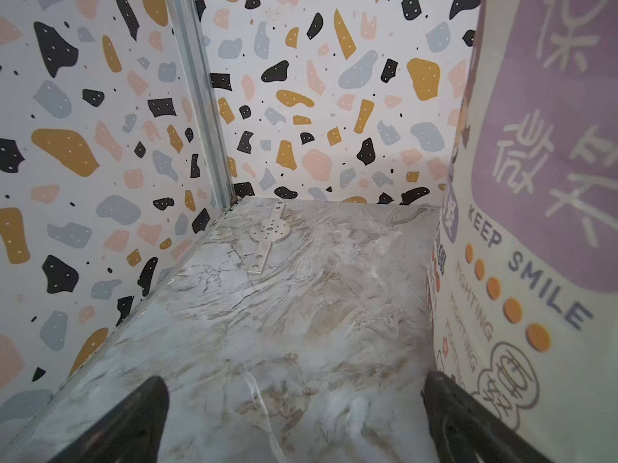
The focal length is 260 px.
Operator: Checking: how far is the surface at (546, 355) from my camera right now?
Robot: That's 0.089 meters.
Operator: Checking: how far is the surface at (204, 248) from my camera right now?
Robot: That's 0.389 meters.
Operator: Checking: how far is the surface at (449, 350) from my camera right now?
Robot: That's 0.166 meters.
